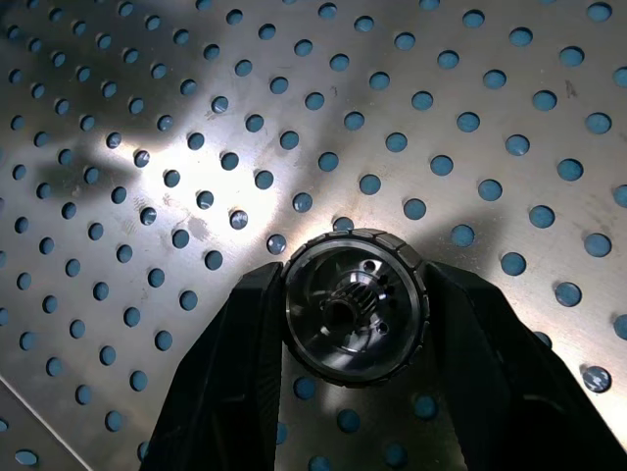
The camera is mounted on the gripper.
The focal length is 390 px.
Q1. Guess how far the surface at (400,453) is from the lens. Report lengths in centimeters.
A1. The depth is 10.7 centimeters.

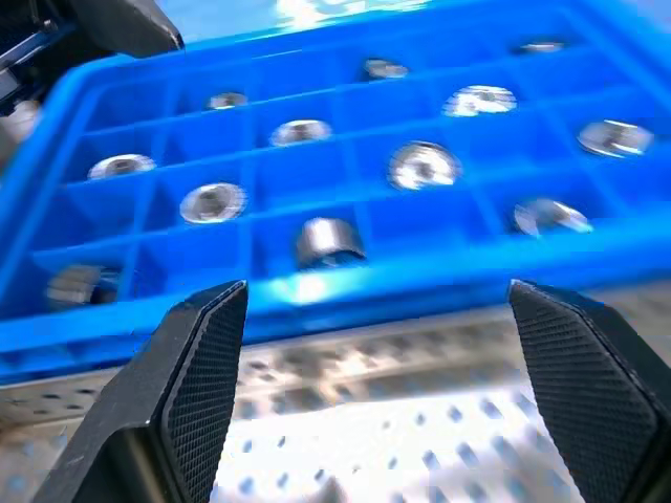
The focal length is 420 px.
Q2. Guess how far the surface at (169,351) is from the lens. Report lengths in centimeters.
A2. The depth is 6.8 centimeters.

